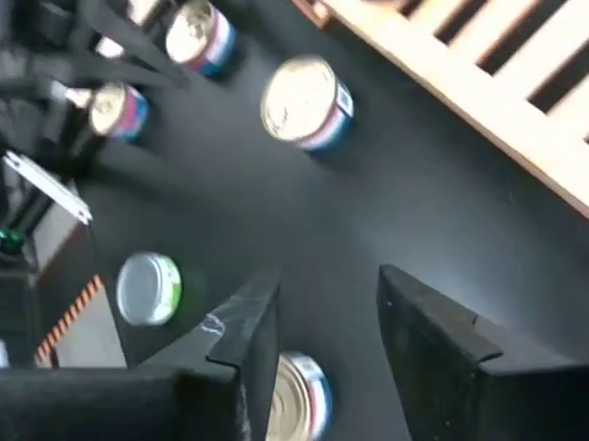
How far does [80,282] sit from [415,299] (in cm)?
238.6

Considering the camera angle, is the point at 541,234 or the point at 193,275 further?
the point at 193,275

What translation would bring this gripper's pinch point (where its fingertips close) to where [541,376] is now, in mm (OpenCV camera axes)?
(18, 1, -61)

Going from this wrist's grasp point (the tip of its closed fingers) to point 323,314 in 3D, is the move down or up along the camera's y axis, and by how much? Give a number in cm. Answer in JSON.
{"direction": "down", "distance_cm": 7.2}

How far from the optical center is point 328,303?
1.254 feet

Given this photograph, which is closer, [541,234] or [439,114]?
[541,234]

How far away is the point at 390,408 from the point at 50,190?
609 mm

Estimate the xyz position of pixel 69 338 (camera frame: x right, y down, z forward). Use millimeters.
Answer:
(-1184, 623, 2104)

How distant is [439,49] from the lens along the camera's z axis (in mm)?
183

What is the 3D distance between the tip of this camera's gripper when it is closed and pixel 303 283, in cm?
29.6

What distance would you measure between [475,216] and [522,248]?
0.138ft

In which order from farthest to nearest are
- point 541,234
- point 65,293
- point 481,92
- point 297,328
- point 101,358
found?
point 65,293, point 101,358, point 297,328, point 541,234, point 481,92

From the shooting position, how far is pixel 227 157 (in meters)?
0.497

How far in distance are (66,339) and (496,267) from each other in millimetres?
2344

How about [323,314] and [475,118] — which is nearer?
[475,118]

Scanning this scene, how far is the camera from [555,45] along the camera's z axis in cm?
15.6

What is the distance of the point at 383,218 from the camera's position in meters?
0.365

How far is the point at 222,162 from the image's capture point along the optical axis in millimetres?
501

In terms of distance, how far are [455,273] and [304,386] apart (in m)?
0.156

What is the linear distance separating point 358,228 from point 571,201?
23.3 centimetres

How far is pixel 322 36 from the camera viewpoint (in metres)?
0.447

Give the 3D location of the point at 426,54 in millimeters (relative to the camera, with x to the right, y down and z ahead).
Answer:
(62, -78, 186)

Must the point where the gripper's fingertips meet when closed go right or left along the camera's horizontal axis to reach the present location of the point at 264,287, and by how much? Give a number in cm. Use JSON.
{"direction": "left", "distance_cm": 1.9}

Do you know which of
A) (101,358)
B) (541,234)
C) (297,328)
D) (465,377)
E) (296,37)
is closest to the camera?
(465,377)

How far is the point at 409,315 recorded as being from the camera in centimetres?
8.3

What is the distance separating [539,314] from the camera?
0.283 meters

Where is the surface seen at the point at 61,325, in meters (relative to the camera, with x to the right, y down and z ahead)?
(-1.259, 0.569, 2.167)
